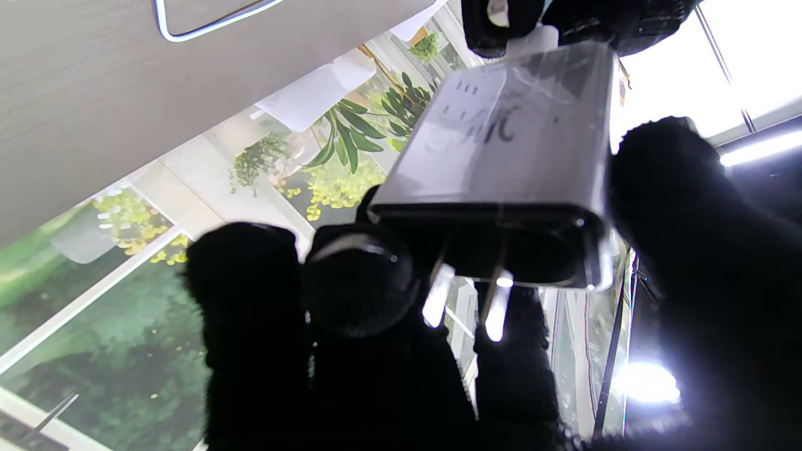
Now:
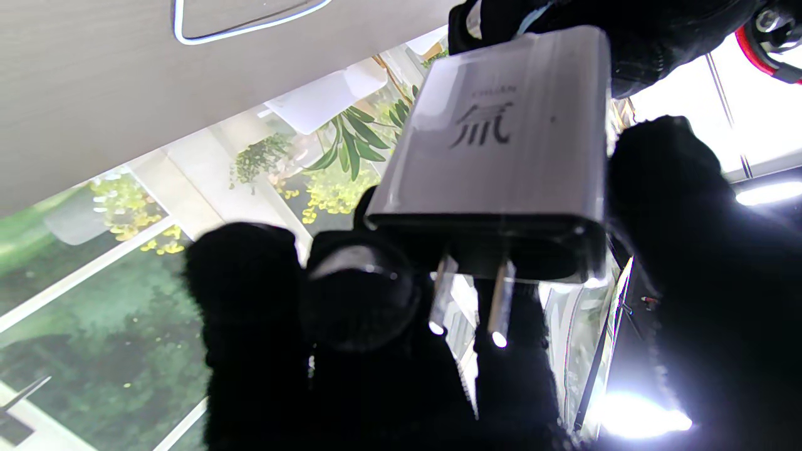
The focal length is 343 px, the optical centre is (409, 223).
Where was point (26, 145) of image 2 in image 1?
[22, 162]
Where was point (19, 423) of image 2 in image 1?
[54, 442]
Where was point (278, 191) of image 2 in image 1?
[280, 191]
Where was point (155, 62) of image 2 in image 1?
[141, 65]
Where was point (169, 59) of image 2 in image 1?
[154, 60]
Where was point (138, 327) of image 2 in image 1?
[157, 339]
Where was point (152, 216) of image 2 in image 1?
[158, 227]
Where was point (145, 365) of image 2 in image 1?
[168, 375]
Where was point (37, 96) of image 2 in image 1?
[27, 108]
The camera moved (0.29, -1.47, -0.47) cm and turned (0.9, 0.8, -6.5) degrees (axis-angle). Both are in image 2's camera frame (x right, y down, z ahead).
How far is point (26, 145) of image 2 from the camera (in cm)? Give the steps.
Same point in image 1: (22, 162)
Lens distortion: too large to triangulate
Depth by eye ≈ 24.9 cm
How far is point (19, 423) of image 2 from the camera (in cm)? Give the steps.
Same point in image 1: (54, 442)
Lens distortion: too large to triangulate
Depth by eye ≈ 32.3 cm
